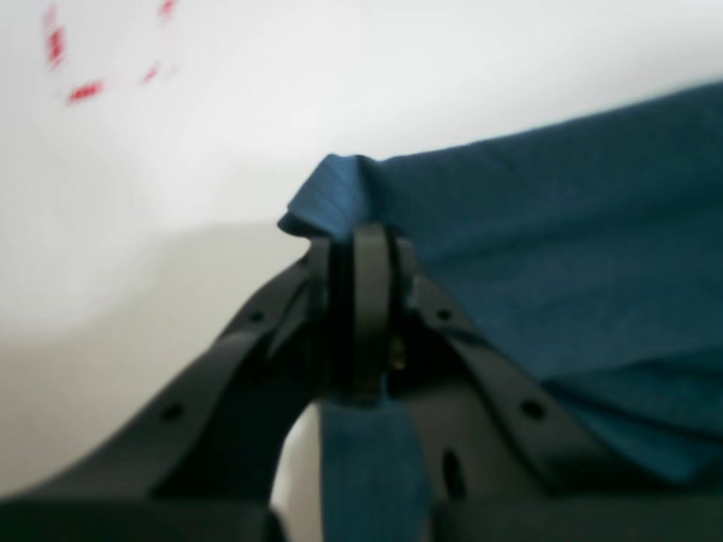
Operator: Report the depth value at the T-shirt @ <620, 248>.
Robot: 0.152 meters
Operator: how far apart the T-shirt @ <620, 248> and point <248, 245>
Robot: 0.162 meters
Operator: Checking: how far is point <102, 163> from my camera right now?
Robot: 0.235 meters
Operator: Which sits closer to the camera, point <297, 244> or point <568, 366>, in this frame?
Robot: point <568, 366>
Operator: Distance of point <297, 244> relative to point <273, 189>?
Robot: 0.032 meters
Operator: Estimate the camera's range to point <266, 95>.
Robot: 0.214 meters
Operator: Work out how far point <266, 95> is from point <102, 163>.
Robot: 0.107 meters
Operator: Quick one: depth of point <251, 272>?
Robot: 0.204 meters
